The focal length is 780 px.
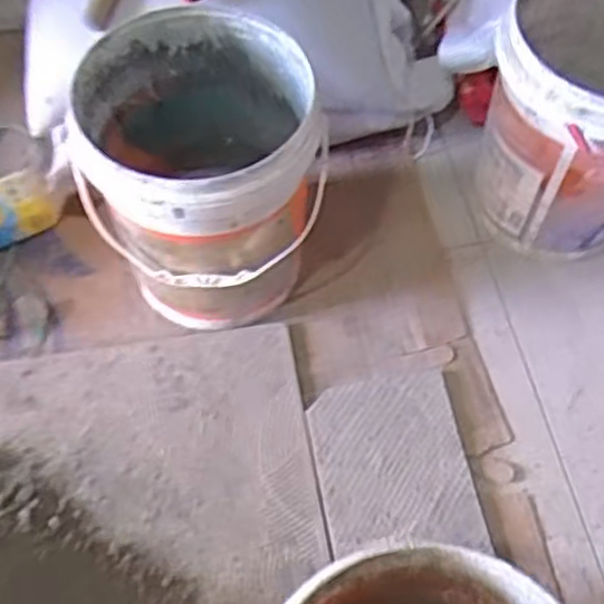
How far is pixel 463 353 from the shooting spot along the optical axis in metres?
1.16

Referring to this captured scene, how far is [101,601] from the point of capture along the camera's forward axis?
0.95 m

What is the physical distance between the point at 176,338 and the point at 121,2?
489mm

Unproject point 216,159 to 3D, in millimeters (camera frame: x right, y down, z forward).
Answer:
(-131, -215, 1211)

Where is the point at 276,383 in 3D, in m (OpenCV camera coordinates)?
(-0.038, 0.121, 1.139)

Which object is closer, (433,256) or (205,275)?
(205,275)

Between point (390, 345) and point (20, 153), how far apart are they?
0.68m

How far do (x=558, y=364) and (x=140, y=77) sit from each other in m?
0.72

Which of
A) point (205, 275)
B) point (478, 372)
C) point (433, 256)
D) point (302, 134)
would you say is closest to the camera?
point (302, 134)

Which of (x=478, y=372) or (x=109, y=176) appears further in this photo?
(x=478, y=372)

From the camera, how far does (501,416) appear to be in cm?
111.9

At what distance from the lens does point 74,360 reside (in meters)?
1.15

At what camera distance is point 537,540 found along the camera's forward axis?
103.2 centimetres

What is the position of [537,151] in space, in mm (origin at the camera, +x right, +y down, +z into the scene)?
(317, -200, 1070)

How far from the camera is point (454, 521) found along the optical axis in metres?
1.03

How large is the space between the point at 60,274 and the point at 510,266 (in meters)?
0.70

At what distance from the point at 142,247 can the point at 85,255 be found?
24.7 centimetres

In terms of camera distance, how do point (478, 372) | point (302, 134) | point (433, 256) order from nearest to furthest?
point (302, 134) < point (478, 372) < point (433, 256)

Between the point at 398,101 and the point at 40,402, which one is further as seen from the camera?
the point at 398,101

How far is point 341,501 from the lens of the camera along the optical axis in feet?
3.42

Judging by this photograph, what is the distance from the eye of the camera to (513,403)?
44.49 inches

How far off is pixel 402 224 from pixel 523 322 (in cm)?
25.7

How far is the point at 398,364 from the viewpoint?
1.16m
